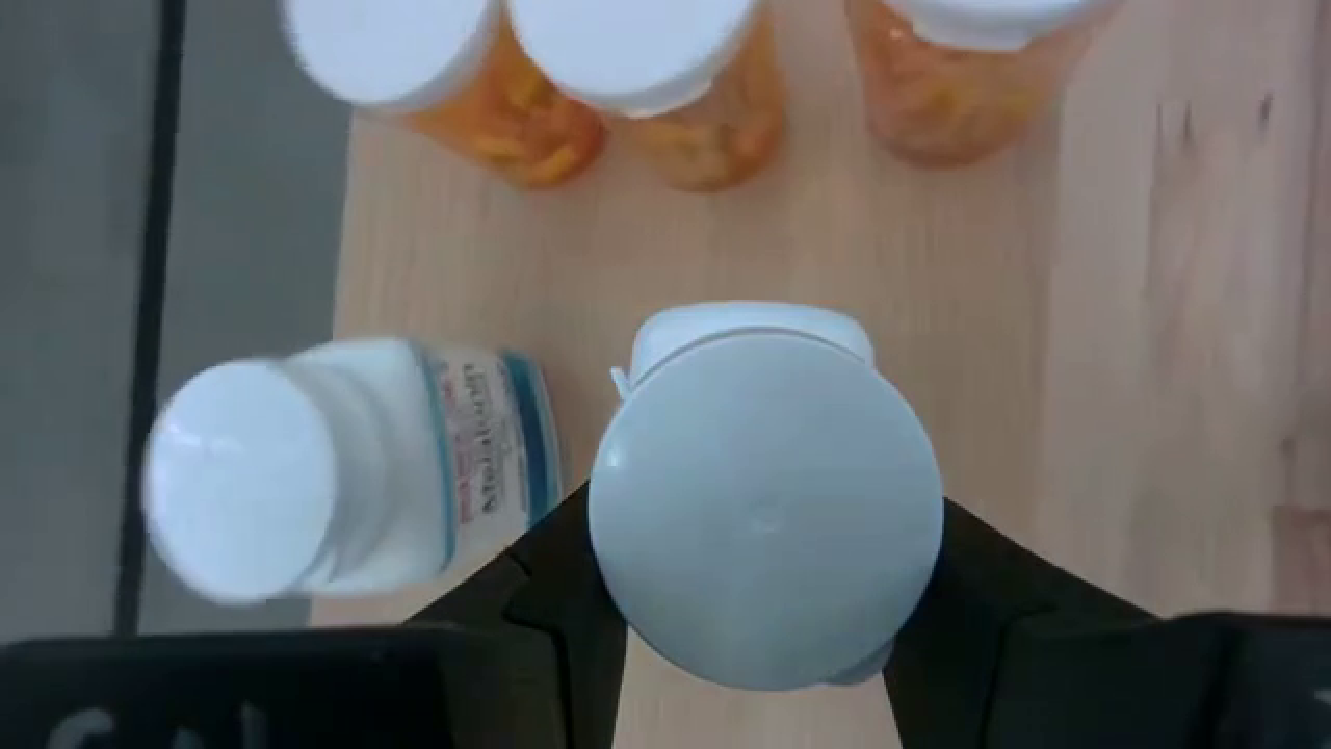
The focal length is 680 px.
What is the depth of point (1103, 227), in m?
0.28
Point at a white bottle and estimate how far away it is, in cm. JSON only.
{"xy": [354, 467], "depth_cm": 11.2}
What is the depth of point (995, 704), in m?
0.06
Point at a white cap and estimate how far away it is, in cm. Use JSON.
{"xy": [389, 53], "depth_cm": 12.6}
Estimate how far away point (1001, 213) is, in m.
0.16
